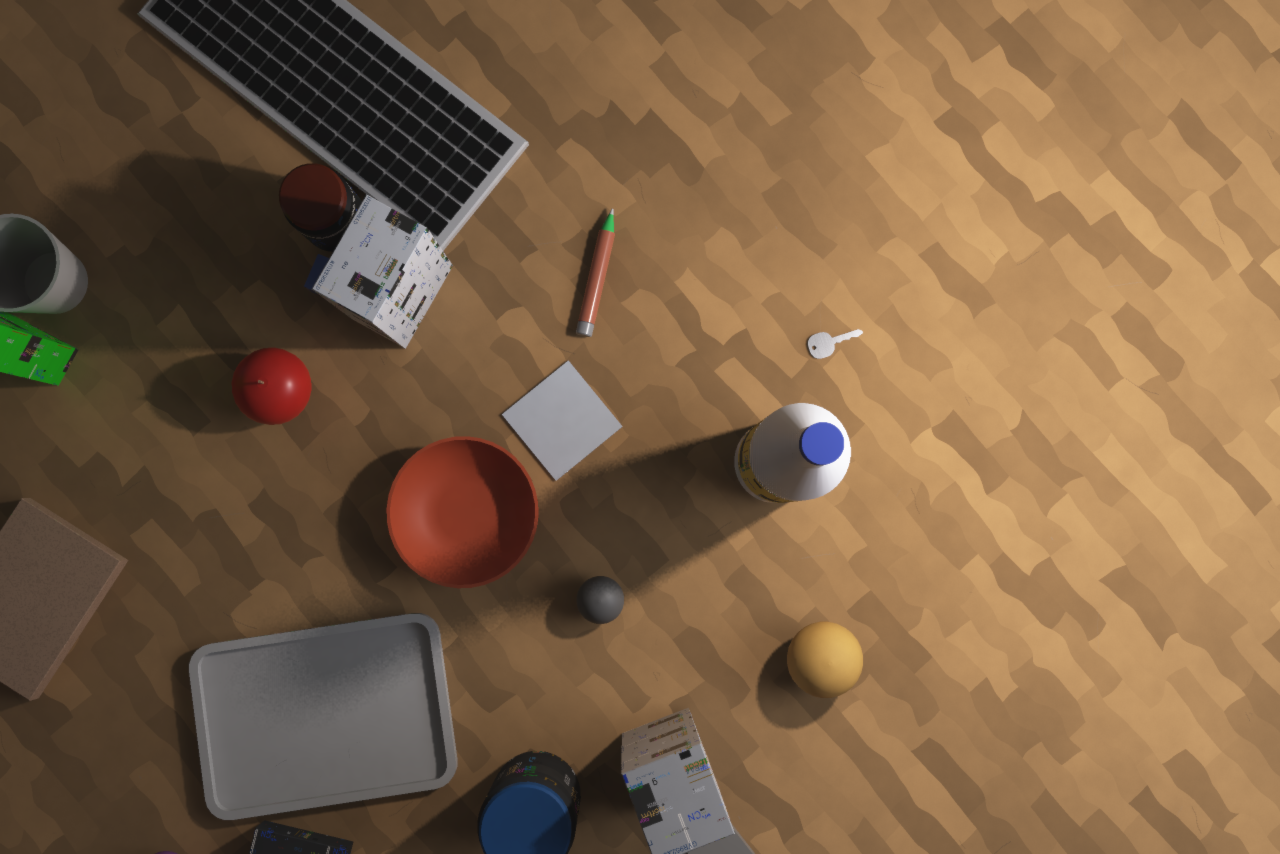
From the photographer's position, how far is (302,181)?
3.813 ft

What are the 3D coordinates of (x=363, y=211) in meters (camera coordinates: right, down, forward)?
(-0.222, -0.173, 1.097)

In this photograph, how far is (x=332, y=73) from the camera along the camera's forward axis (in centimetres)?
125.7

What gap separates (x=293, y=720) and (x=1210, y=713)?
829mm

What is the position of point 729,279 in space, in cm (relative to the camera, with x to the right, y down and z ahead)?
(8.3, -13.6, 126.2)

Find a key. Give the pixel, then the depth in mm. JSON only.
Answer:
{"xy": [827, 343], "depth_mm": 1255}

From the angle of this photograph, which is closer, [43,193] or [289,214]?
[289,214]

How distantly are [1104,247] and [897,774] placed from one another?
20.52 inches

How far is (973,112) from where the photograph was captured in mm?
1276

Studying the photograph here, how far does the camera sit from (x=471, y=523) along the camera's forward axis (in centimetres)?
124.0

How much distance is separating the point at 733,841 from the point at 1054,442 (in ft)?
1.522

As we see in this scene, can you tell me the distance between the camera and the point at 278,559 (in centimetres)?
124.0

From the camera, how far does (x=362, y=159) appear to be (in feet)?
4.097

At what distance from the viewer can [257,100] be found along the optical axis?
4.116ft

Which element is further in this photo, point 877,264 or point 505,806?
point 877,264

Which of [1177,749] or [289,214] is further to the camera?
[1177,749]

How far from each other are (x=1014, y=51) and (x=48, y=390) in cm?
94.8

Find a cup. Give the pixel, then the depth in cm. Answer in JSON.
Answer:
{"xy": [37, 269], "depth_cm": 125.2}

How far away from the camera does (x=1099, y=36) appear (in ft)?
4.206
